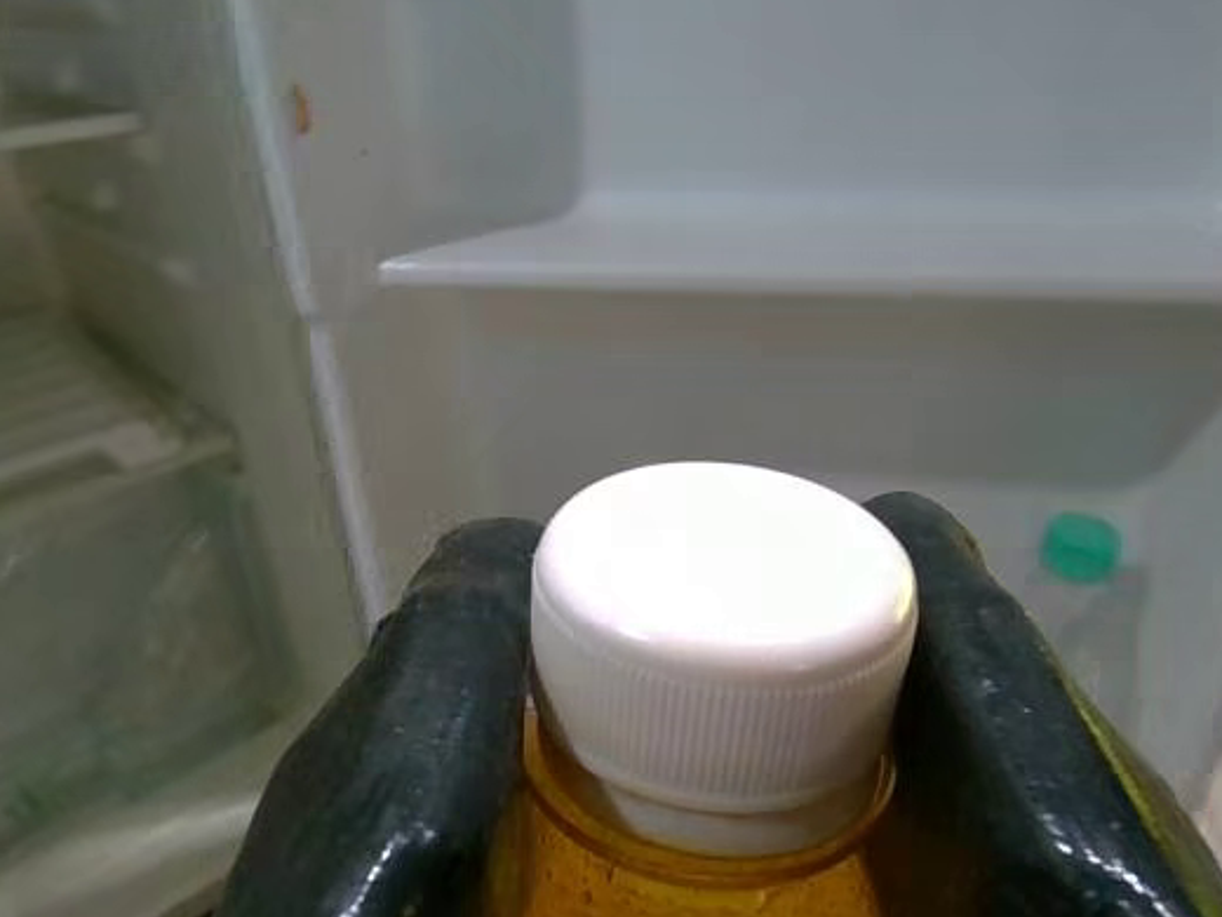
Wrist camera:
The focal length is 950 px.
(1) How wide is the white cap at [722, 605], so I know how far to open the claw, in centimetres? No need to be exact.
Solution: 3 cm.
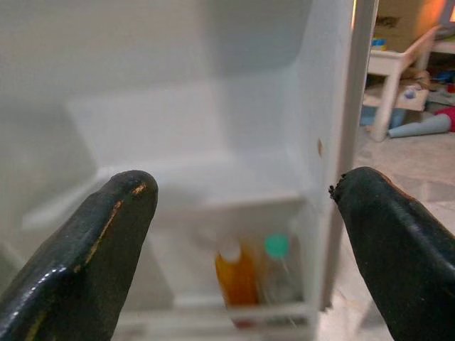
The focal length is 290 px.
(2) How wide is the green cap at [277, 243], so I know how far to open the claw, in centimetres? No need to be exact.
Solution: 3 cm.
